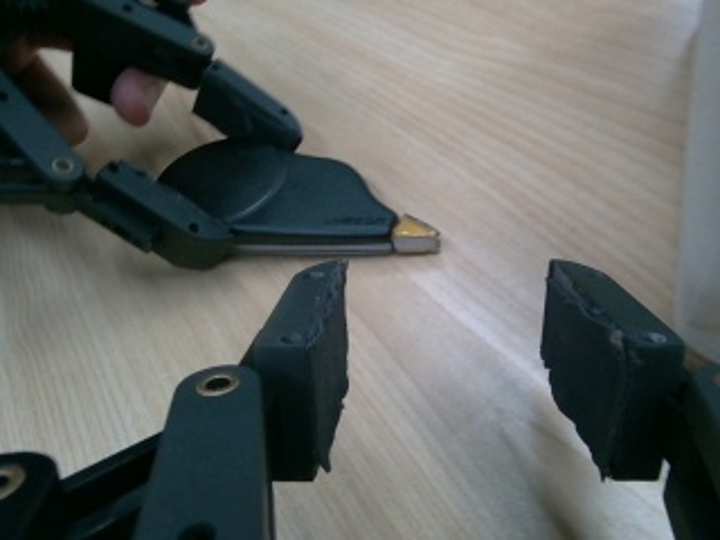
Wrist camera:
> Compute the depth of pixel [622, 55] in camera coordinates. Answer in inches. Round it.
Around 8in.
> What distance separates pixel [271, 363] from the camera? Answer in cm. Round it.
Around 7cm.
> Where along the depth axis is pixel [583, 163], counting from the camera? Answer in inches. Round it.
Around 6in.
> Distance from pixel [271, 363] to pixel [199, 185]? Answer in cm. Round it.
Around 12cm.
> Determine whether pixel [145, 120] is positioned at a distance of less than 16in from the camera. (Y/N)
Y.
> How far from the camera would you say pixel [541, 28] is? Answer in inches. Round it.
Around 9in.
